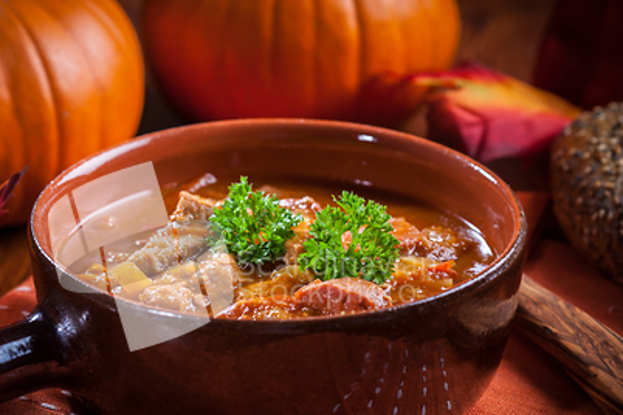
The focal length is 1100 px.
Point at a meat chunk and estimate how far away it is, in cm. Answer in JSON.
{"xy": [343, 296], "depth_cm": 32.8}
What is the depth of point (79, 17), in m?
0.48
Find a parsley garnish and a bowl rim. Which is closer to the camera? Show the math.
Parsley garnish: at (360, 246), depth ~ 35.4 cm
Bowl rim: at (307, 322), depth ~ 29.0 cm
Compare the depths: 29.0 < 35.4
Answer: bowl rim
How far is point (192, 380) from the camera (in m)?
0.30
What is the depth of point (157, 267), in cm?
36.1
